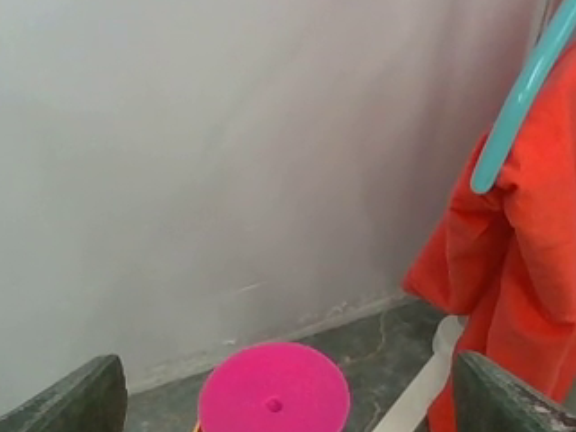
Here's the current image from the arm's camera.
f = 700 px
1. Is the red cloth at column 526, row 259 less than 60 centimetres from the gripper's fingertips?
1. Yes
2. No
1
